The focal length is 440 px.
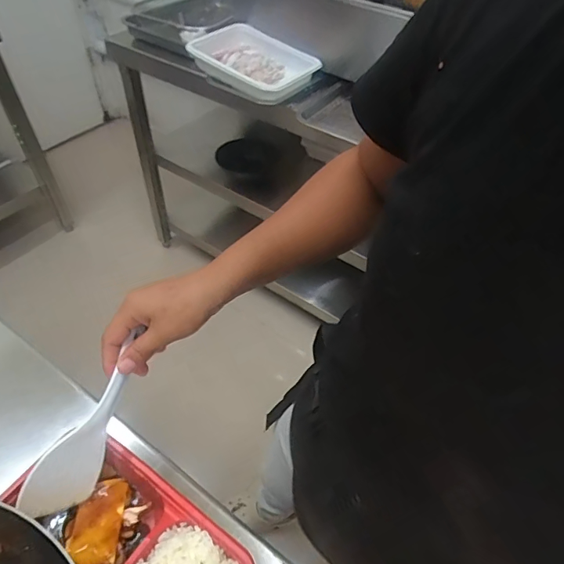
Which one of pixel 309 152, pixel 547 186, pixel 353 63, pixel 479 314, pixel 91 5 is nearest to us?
pixel 547 186

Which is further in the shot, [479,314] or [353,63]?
[353,63]

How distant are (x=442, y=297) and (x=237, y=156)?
1.061 meters

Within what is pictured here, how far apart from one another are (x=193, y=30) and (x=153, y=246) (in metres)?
0.874

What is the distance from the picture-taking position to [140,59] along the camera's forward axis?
1.137 metres

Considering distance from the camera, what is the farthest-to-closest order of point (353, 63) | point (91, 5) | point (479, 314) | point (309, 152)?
point (91, 5) > point (309, 152) > point (353, 63) > point (479, 314)

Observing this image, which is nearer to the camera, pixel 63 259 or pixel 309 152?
pixel 309 152

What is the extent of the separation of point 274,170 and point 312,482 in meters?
1.090

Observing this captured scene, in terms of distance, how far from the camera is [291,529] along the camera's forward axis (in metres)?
1.016

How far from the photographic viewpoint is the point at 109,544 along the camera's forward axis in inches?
14.33

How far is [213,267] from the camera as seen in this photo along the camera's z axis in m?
0.389

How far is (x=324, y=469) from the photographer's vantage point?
13.13 inches

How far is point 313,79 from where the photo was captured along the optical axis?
983 millimetres

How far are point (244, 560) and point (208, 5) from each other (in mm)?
1475

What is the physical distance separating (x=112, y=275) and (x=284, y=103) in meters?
0.994

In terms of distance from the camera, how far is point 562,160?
270mm

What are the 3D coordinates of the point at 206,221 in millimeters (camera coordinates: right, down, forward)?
(-322, -258, 1856)

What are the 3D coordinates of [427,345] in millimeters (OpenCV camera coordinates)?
(107, 46, 322)

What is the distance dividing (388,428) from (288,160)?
1.129 m

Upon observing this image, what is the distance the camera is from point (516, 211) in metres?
0.288

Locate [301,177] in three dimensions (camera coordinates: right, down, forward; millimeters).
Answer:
(63, -331, 1380)

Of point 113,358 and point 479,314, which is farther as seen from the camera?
point 113,358

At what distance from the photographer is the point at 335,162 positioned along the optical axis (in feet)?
1.352
